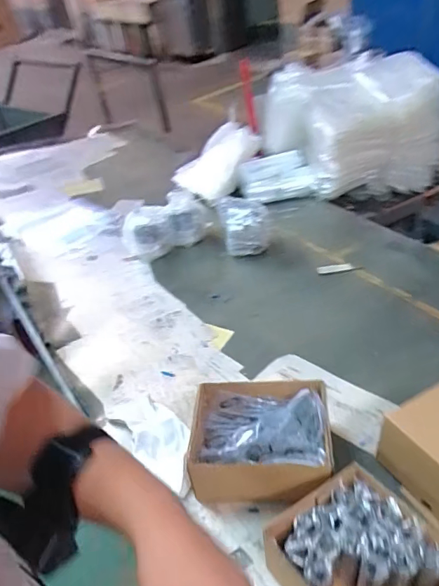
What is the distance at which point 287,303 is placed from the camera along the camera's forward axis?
0.933 metres

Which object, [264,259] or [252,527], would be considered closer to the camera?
[252,527]

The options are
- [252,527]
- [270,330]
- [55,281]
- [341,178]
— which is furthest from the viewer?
[341,178]

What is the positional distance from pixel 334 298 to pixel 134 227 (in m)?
0.503

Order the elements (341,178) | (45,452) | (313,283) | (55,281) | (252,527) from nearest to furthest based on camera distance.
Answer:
(45,452), (252,527), (313,283), (55,281), (341,178)

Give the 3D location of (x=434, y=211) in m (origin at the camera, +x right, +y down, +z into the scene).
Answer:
(0.624, -0.231, 1.279)

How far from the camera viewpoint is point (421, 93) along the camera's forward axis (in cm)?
109.8

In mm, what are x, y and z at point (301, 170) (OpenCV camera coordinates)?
(244, -351, 1347)

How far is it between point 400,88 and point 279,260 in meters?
0.559

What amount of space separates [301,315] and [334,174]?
508 millimetres

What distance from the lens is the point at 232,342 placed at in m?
0.853

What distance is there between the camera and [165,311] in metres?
0.929

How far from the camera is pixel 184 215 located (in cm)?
113.6

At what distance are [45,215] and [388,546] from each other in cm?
133.2

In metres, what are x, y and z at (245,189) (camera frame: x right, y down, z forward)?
(0.078, -0.282, 1.290)

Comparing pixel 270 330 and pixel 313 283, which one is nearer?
pixel 270 330

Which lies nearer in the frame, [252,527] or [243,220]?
[252,527]

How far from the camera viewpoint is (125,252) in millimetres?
1130

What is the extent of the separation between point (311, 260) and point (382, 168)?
0.379 meters

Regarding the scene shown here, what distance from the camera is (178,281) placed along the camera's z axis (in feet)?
3.409

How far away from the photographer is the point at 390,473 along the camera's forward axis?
551mm

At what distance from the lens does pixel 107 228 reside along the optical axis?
4.166 ft

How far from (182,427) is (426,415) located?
34.9 centimetres
